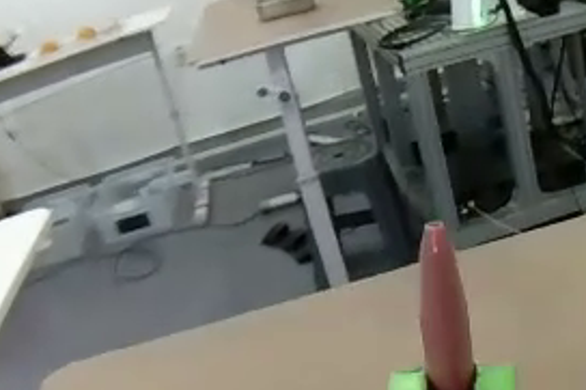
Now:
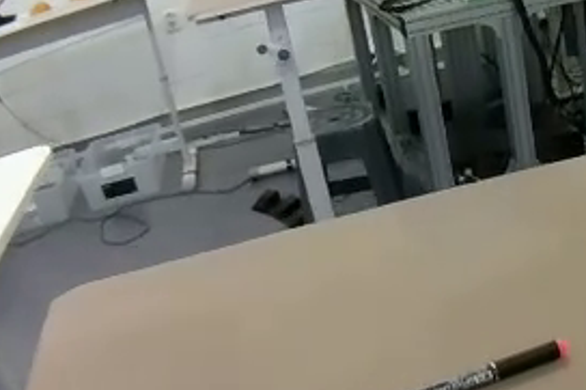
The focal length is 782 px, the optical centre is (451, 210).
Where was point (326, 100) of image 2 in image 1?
[336, 128]
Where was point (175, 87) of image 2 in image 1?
[186, 120]
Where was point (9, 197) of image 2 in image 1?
[8, 268]
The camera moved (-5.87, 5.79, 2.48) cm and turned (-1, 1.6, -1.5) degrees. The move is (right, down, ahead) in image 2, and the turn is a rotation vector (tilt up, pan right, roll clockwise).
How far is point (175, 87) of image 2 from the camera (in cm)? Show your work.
In image 1: (186, 120)
Lens distortion: too large to triangulate
Estimated depth ≈ 403.2 cm
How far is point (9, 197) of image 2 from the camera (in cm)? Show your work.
In image 1: (8, 268)
Lens distortion: too large to triangulate
Estimated depth ≈ 90.1 cm
